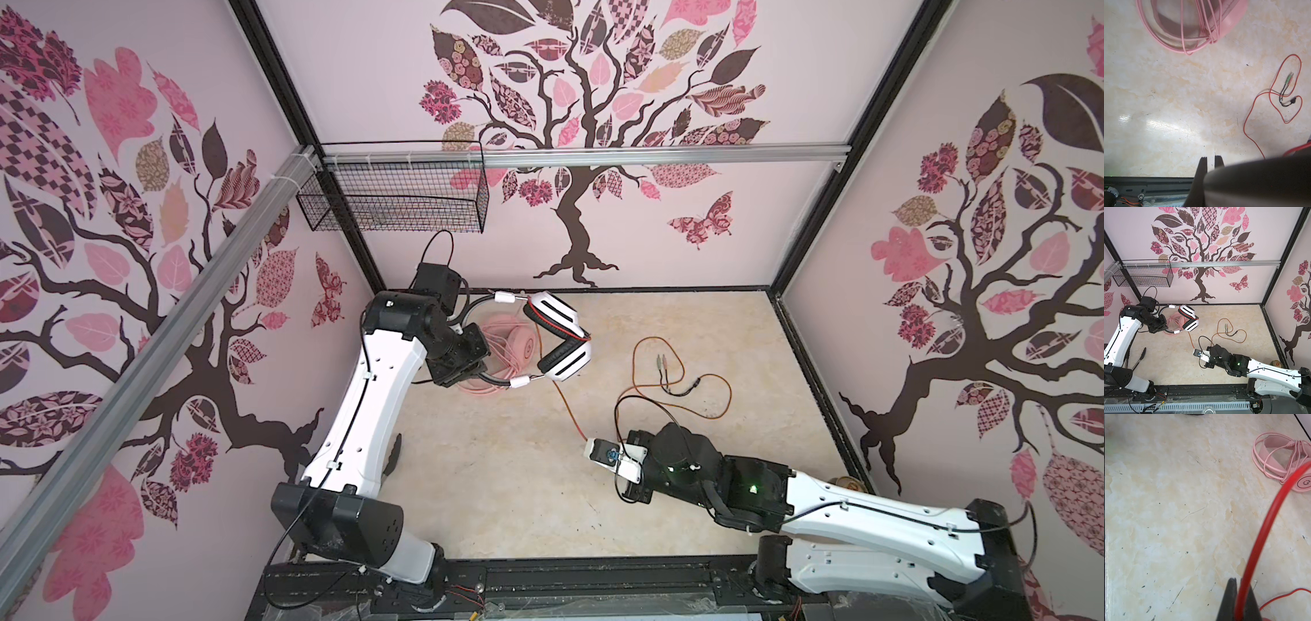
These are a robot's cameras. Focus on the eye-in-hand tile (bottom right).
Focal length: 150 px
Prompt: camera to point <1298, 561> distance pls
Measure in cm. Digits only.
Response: 34.0

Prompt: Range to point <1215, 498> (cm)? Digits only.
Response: 35.6

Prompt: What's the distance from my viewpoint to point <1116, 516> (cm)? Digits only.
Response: 30.3

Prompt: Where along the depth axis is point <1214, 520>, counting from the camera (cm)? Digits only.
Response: 33.6

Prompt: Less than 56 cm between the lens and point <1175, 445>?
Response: Yes.

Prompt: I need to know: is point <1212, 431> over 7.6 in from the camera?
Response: Yes.

